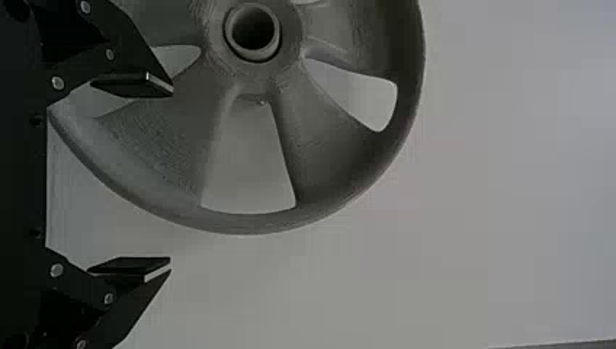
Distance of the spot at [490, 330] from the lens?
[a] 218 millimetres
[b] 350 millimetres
[b]
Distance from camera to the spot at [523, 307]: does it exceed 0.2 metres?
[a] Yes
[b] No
[a]
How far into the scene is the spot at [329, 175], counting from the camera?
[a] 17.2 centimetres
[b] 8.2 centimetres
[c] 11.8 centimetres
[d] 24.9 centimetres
[d]
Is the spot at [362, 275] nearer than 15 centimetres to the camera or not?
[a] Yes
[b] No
[b]
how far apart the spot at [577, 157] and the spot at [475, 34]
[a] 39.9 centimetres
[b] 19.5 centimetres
[b]
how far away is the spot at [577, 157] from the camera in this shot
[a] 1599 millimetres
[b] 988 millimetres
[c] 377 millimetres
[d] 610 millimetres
[c]
